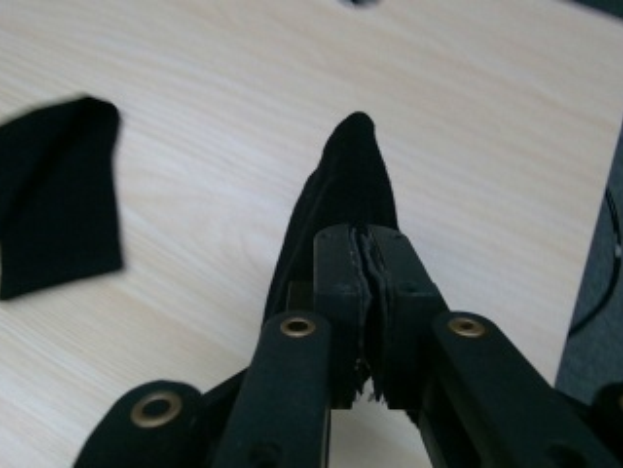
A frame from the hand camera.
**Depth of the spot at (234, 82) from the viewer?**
0.334 m

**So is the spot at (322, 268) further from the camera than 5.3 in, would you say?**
no

